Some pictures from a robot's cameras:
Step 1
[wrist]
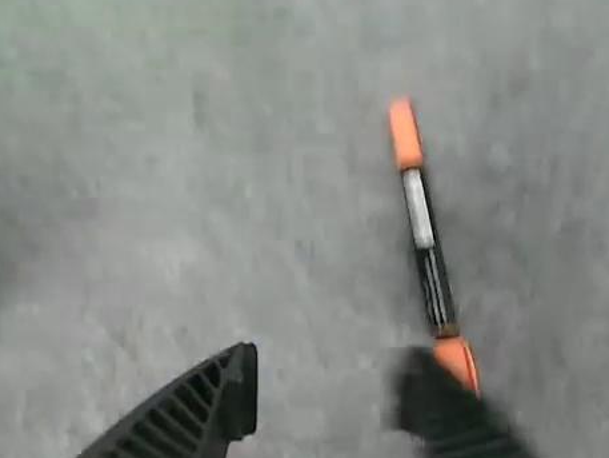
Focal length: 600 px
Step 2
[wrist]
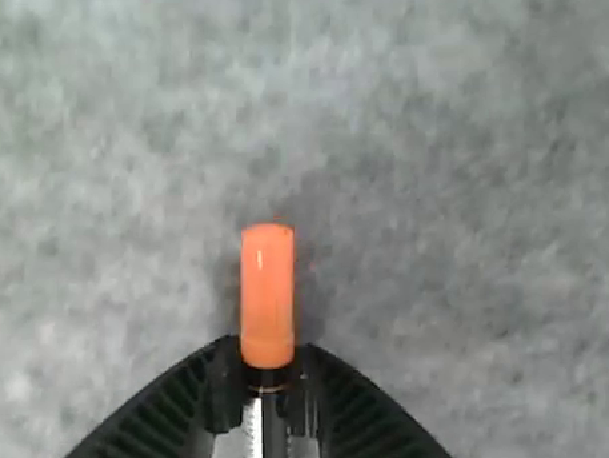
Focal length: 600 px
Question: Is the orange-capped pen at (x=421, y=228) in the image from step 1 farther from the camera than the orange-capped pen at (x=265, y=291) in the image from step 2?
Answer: Yes.

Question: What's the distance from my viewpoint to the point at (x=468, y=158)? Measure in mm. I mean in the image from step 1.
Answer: 258 mm.

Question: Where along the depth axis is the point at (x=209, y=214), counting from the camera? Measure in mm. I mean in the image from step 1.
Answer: 242 mm.

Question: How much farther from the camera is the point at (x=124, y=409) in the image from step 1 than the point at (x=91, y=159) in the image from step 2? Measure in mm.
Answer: 111 mm.

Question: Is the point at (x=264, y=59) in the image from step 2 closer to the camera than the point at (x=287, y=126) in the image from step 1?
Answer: Yes.

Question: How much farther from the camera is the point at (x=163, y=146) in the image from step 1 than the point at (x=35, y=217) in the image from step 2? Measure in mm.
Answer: 128 mm.

